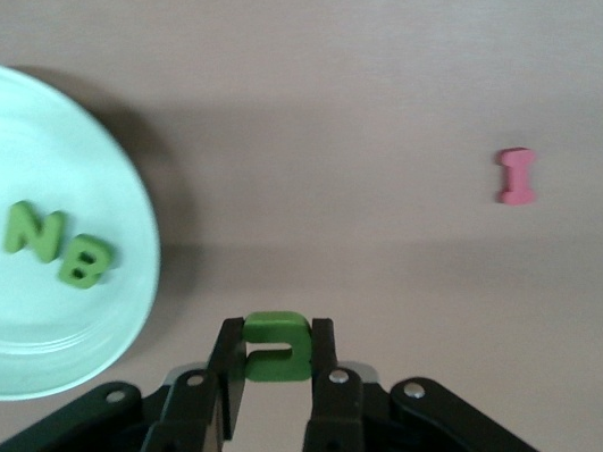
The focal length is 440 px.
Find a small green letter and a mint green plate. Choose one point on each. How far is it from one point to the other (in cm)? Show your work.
Small green letter: at (89, 258), depth ≈ 26.2 cm
Mint green plate: at (25, 335), depth ≈ 27.5 cm
Difference in the image plane ≈ 7.0 cm
Depth difference = 27.5 − 26.2 = 1.3 cm
Distance = √(difference in the image plane² + depth difference²) = √(7.0² + 1.3²) = 7.1 cm
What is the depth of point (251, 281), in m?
0.276
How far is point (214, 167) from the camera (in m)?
0.258
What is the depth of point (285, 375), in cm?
14.8
